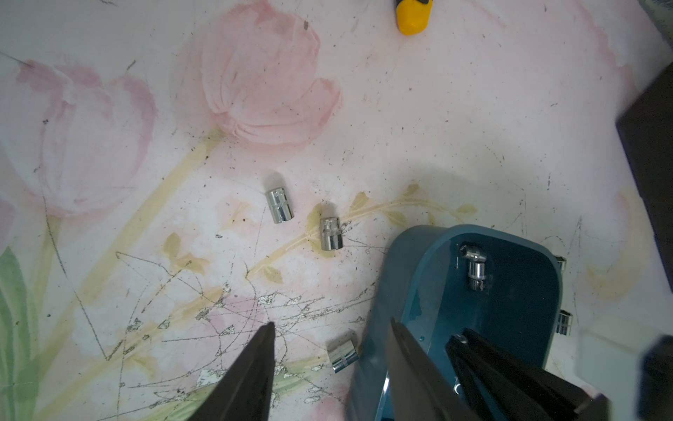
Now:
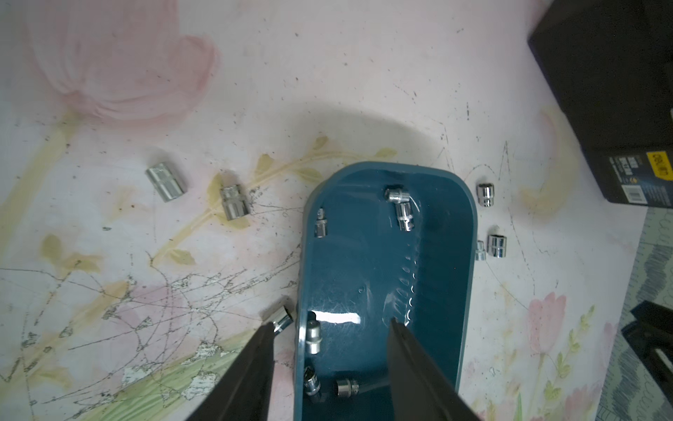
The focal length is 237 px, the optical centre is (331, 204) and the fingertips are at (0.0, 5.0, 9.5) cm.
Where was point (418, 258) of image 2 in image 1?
[482, 318]
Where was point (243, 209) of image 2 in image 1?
[339, 243]
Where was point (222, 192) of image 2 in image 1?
[323, 222]
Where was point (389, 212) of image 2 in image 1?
[461, 267]
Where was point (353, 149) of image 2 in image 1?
[439, 200]
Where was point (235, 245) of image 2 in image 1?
[319, 272]
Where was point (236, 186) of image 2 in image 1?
[335, 219]
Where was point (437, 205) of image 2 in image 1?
[514, 272]
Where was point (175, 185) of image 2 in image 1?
[287, 210]
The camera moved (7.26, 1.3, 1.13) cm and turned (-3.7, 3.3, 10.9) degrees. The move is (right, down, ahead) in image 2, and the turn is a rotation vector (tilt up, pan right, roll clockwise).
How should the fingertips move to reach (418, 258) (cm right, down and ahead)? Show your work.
Same point in image 1: (482, 318)
Lens distortion: small
Corrected for the turn = (482, 318) rotated by (3.7, -3.3, -10.9) degrees = (476, 269)
Shift in x = 476 − 418 = 58 px
Pixels from centre = 476 − 331 = 145 px
Depth = (focal length × move right − pixels from centre × move ahead) / shift = (237 × 7.26 − 145 × 1.13) / 58 = (1720.62 − 163.85) / 58 = 1556.77 / 58 = 26.8 cm
Right of the camera ≈ 9.9 cm
Down from the camera ≈ 5.7 cm
Offset = (right, down, depth) − fingertips = (9.9, 5.7, 26.8) − (0.0, 5.0, 9.5) = (9.9, 0.7, 17.3) cm
Would closing now pinch that exact spot? no
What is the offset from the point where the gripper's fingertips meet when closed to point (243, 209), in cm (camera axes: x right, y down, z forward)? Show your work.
Same point in image 1: (339, 243)
Lens distortion: small
Corrected for the turn = (339, 243) rotated by (3.7, -3.3, -10.9) degrees = (331, 227)
Shift in x = 331 − 243 = 88 px
Pixels from centre = 331 − 331 = 0 px
Depth = (focal length × move right − pixels from centre × move ahead) / shift = (237 × 7.26 − 0 × 1.13) / 88 = (1720.62 − 0) / 88 = 1720.62 / 88 = 19.6 cm
Right of the camera = (x − centre x) × depth / focal length = (243 − 331) × 19.6 / 237 = -7.3 cm
Down from the camera = (y − centre y) × depth / focal length = (209 − 204) × 19.6 / 237 = 0.4 cm
Offset = (right, down, depth) − fingertips = (-7.3, 0.4, 19.6) − (0.0, 5.0, 9.5) = (-7.3, -4.6, 10.1) cm
Would closing now pinch that exact spot? no
